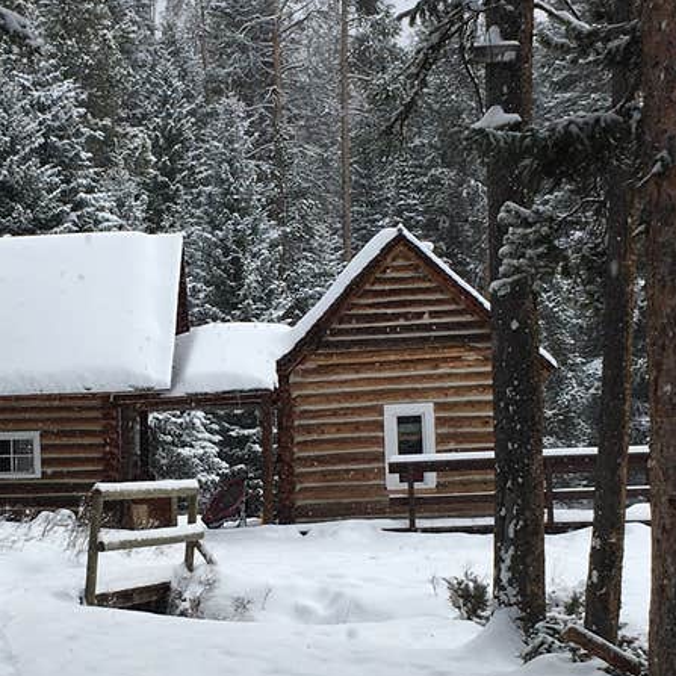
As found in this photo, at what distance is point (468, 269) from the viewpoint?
4328cm

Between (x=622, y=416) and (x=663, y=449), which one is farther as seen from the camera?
(x=622, y=416)

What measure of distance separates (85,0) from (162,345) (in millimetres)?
17747

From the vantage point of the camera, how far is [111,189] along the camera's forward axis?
36.1 metres

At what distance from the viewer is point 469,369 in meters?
25.9

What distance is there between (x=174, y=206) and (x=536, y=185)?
3303 cm

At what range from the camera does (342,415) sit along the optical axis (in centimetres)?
2592

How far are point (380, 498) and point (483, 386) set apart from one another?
3.05m

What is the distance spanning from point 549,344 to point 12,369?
22.4 meters

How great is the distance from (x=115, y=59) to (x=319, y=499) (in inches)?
737

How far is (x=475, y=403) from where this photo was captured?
2597cm

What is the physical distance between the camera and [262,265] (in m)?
37.2

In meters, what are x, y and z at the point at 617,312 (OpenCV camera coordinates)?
(2.22, -0.24, 10.35)

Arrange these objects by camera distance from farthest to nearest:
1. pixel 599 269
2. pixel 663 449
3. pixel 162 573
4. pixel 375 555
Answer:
pixel 375 555
pixel 162 573
pixel 599 269
pixel 663 449

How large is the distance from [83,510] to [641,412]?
21139 millimetres

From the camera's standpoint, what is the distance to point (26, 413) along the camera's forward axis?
24544 mm

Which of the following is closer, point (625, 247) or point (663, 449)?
point (663, 449)

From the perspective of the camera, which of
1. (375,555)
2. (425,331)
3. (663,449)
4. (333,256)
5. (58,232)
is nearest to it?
(663,449)

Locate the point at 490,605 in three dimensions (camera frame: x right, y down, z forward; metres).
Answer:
(1.38, 2.45, 12.31)

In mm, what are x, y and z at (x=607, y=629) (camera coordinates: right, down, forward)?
(2087, 2255, 10556)

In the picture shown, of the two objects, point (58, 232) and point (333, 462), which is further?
point (58, 232)

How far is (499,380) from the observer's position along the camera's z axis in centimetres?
1129

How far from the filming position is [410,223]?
42.9 m
